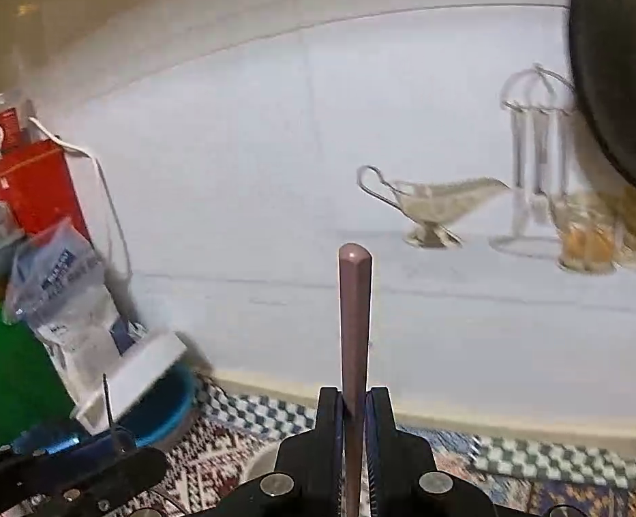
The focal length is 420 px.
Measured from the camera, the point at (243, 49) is 365 millimeters away.
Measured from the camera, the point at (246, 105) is 392 millimeters away.
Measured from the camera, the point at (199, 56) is 388 millimeters away.
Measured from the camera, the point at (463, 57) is 292 millimeters away.
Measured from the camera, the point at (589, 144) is 276 millimeters away.
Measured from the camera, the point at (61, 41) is 452 millimeters away.
